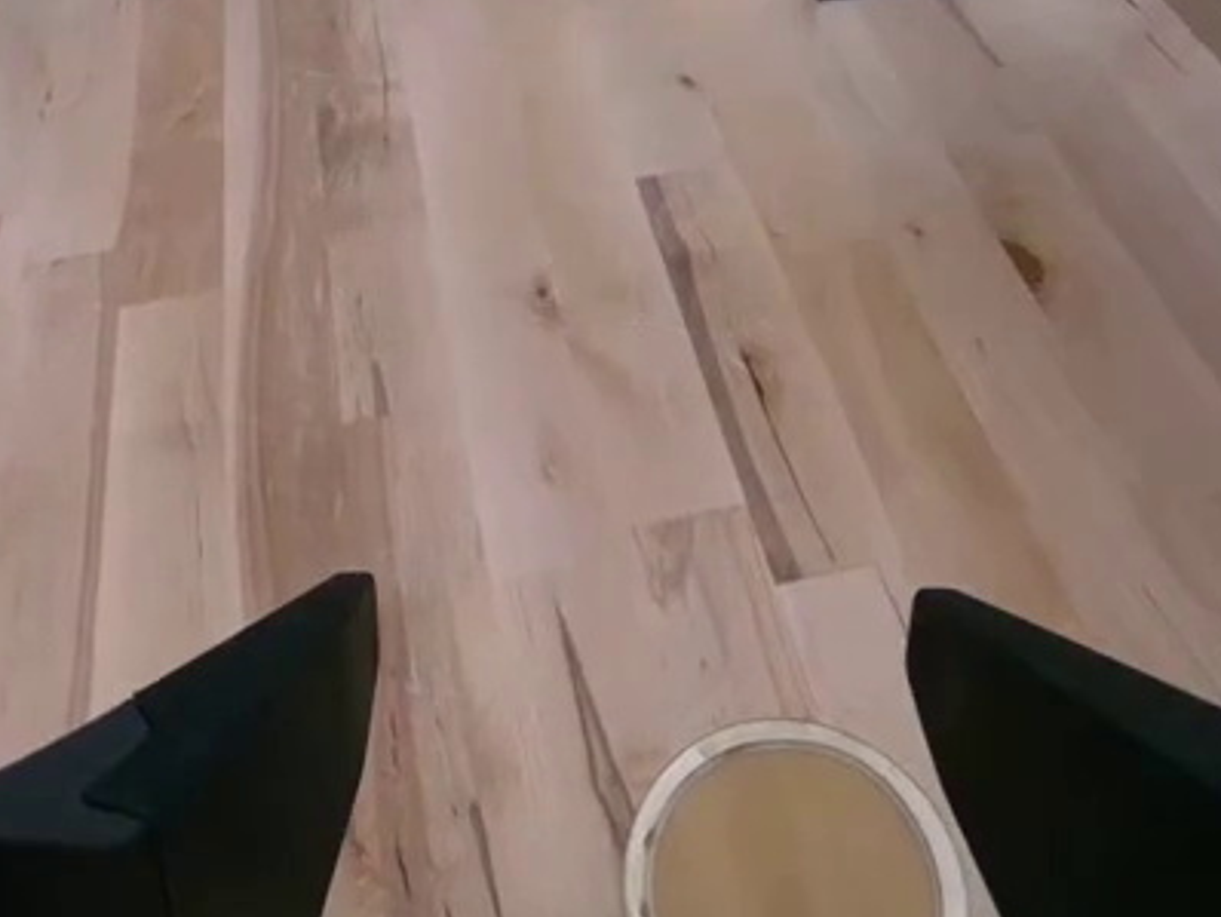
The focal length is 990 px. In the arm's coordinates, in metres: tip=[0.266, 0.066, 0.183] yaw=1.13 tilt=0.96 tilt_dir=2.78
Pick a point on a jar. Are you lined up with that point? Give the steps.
Jar: pixel (789, 863)
Going straight down, the gripper lands at: (665, 816)
Offset right in the picture ~ 0.020 m
Offset up in the picture ~ -0.008 m
Picture right, in the arm's axes = (cos(yaw), sin(yaw)) = (cos(1.13), sin(1.13)) = (0.427, 0.904)
Picture up, in the arm's axes = (-sin(yaw), cos(yaw)) = (-0.904, 0.427)
Move = offset right * picture right + offset up * picture up = 0.020 * (0.427, 0.904) + (-0.008) * (-0.904, 0.427) = (0.016, 0.015) m
New position = tip + move = (0.266, 0.066) + (0.016, 0.015) = (0.282, 0.081) m
Distance to move = sqrt(0.016**2 + 0.015**2) = 0.022 m
Lined up (within 0.02 m)? 0.022 >= 0.02, so no
